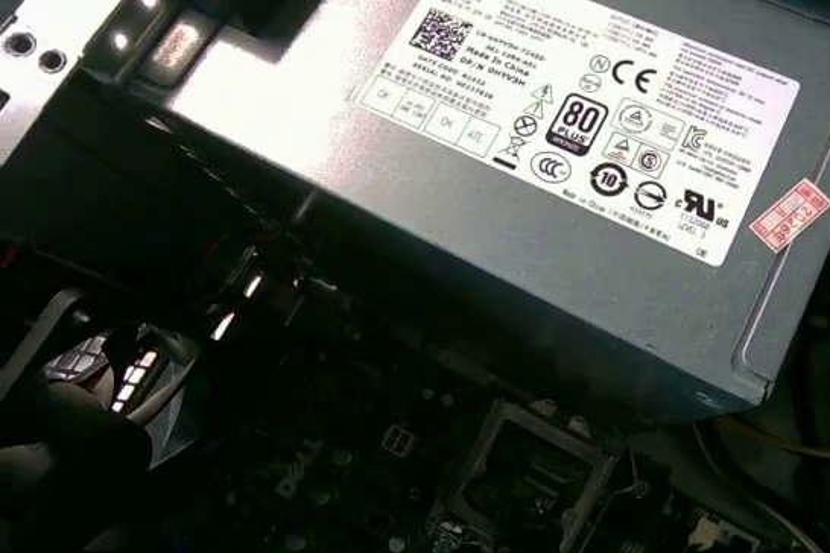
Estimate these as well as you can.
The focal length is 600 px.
What is the real-world size of the white label near column 586, row 101 at its longest? Reply in plain English.
It's about 0.077 m long.
The small red sticker near column 791, row 218 is how far from the camera? Reply in plain English.
Maybe 0.110 m.
